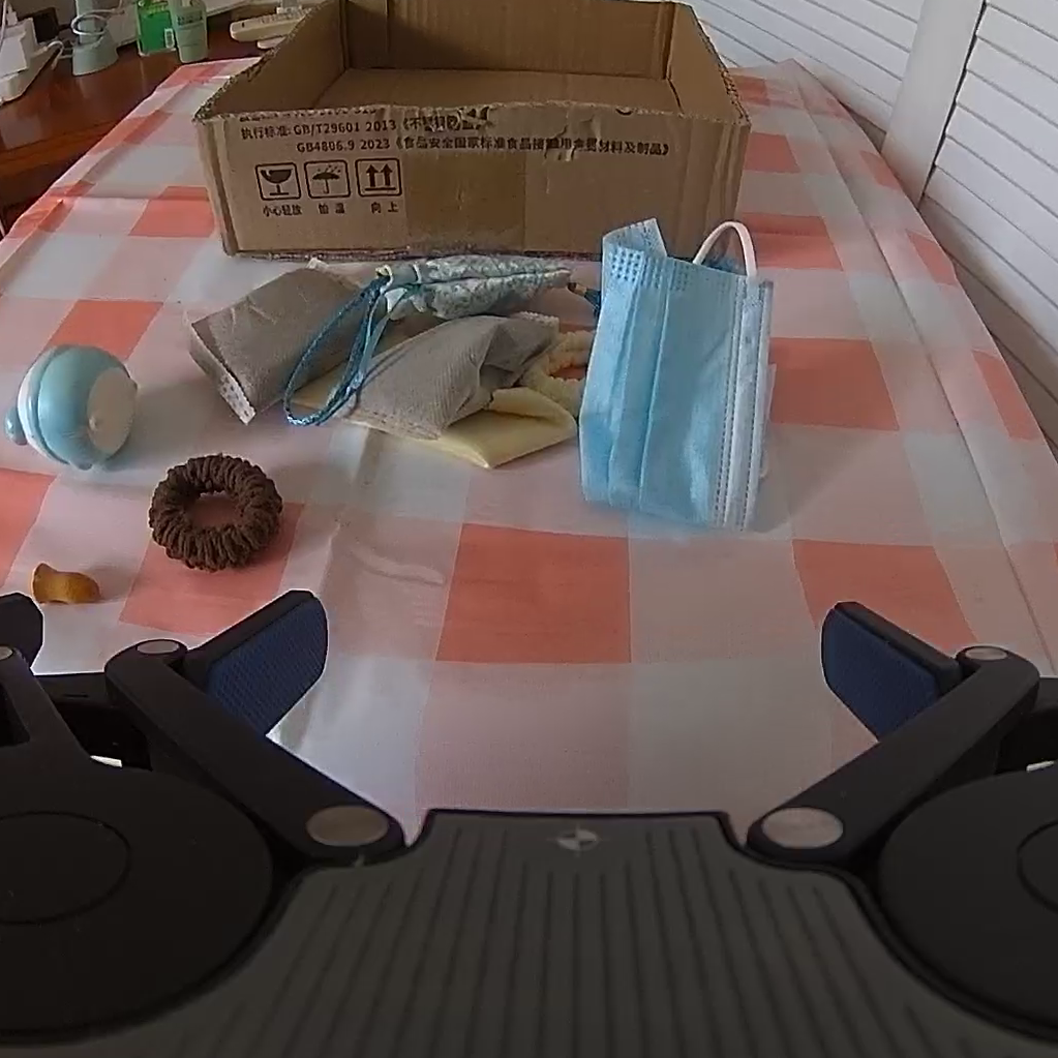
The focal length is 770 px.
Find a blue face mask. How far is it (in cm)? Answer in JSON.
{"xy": [674, 413], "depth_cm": 25.6}
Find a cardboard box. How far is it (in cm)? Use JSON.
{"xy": [474, 119], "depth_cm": 31.0}
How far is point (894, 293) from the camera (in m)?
0.368
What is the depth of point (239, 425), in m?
0.279
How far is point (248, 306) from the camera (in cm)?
29.0
